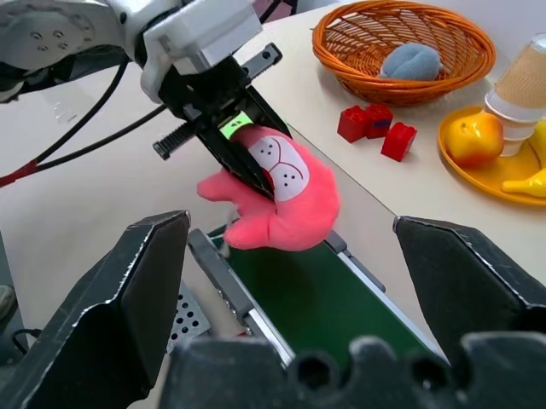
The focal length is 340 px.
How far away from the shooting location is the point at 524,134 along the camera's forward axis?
42.4 centimetres

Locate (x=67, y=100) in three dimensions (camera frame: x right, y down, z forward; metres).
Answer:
(-0.321, -0.165, 0.534)

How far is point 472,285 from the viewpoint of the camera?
68 mm

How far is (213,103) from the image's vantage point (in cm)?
23.6

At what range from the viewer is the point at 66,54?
0.799 ft

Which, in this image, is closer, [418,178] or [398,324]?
[398,324]

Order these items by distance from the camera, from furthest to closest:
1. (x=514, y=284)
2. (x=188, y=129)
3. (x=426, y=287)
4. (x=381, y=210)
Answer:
(x=381, y=210)
(x=188, y=129)
(x=426, y=287)
(x=514, y=284)

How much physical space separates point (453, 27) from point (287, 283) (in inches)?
22.19

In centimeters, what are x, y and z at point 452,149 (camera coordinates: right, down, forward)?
(23.1, -6.9, 42.4)

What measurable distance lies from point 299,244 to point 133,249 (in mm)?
175

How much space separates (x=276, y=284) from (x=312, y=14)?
2.317 ft

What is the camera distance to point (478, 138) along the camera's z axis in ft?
1.312

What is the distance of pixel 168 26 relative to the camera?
0.557 ft

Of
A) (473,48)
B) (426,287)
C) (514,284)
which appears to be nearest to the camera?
(514,284)

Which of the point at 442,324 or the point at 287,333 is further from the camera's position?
the point at 287,333

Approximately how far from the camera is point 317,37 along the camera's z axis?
54.5 cm

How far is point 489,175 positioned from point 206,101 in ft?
1.248

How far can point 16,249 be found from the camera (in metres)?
0.360

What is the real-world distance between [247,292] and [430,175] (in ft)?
1.000

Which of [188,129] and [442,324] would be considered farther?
[188,129]

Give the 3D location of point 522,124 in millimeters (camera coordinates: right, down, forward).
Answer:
(313, -99, 415)

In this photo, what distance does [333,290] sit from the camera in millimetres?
266

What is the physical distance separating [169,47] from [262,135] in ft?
0.280
